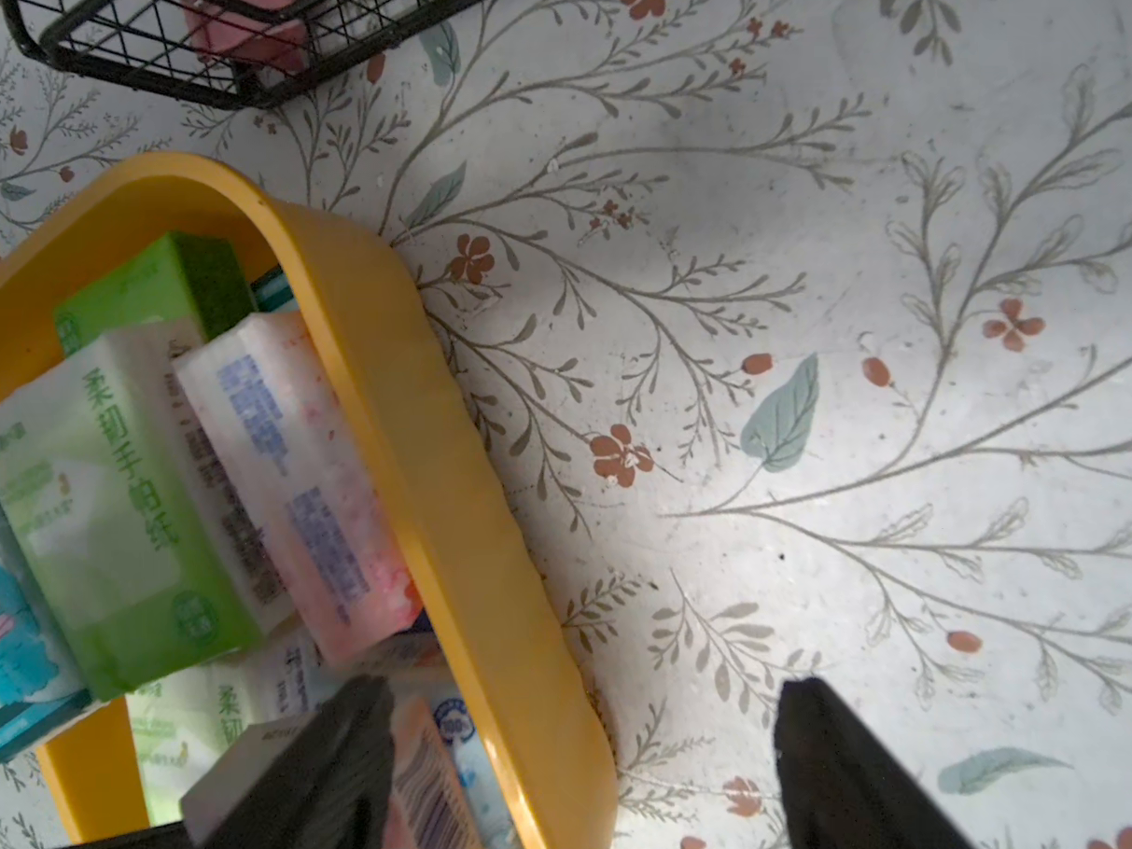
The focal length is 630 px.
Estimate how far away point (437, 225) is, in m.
0.214
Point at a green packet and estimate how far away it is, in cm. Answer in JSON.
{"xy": [136, 535], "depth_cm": 14.5}
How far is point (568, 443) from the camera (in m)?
0.207
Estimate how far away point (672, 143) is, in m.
0.186
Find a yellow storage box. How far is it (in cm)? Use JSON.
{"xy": [161, 193], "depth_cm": 17.2}
